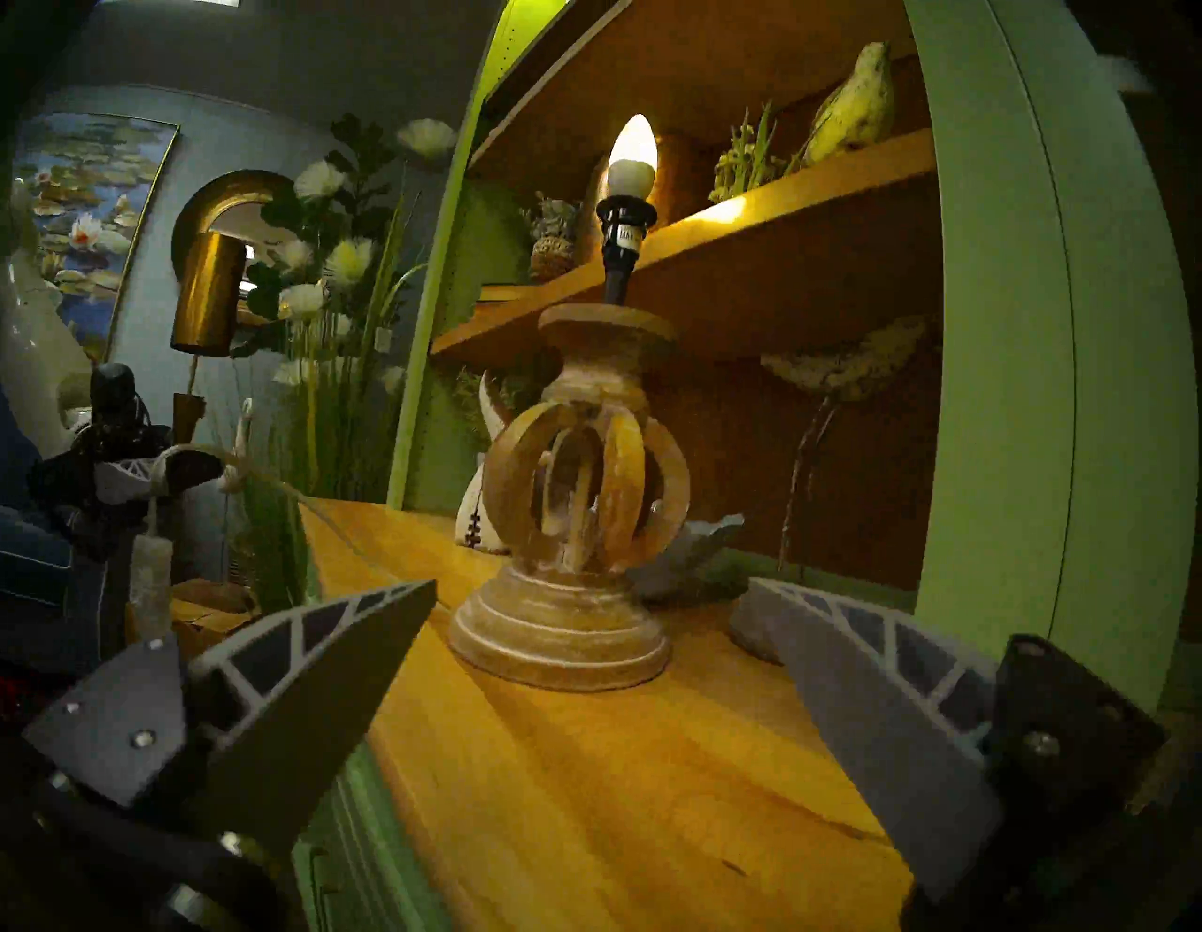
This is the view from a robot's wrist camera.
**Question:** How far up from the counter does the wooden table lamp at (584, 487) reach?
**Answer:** 337 mm

